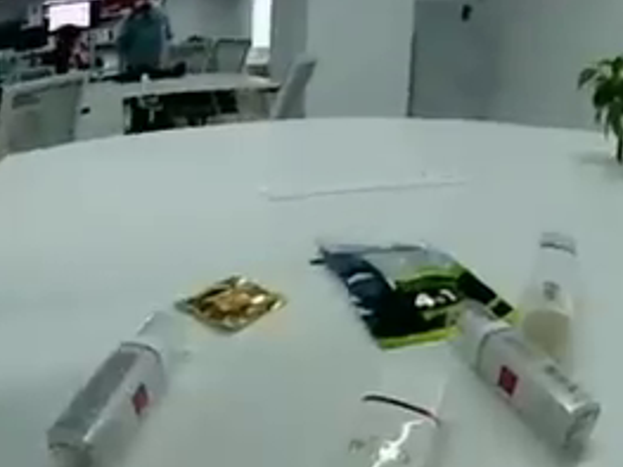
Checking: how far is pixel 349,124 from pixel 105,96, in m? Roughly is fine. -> 1.57 meters
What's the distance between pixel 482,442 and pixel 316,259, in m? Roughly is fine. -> 0.25 meters
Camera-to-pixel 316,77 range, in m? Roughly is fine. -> 3.04 meters
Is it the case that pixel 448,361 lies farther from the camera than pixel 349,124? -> No
